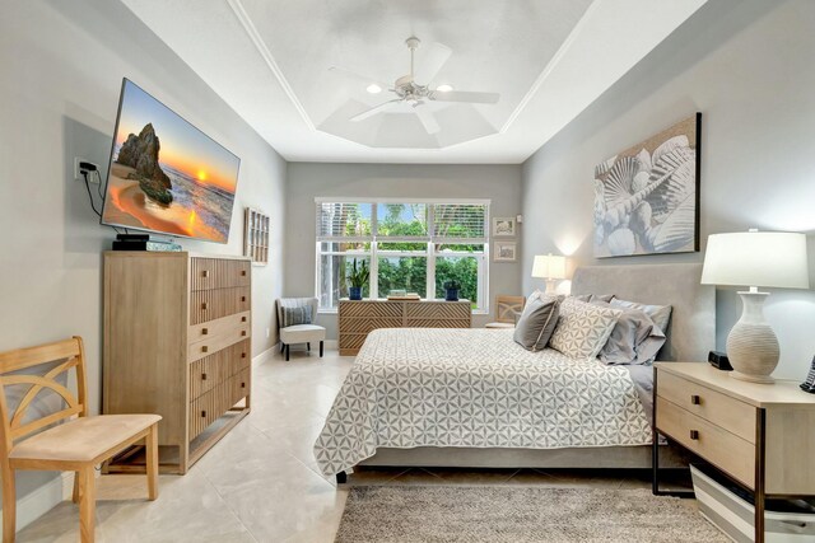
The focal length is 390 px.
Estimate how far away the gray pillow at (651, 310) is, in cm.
241.0
